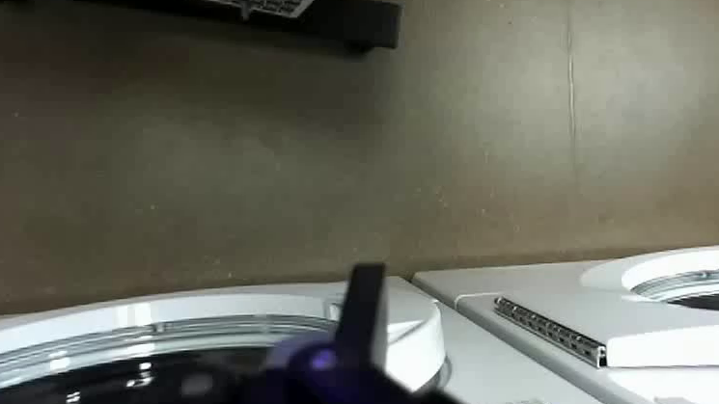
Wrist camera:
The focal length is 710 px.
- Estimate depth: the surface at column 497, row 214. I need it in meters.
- Somewhere near 1.36 meters.
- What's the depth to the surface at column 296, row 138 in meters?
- The depth is 1.27 meters.
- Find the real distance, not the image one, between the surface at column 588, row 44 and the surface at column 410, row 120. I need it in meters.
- I get 0.40 meters.
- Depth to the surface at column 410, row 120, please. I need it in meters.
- That's 1.32 meters.
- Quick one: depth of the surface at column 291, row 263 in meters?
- That's 1.26 meters.
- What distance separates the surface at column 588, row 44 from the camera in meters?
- Approximately 1.38 meters.
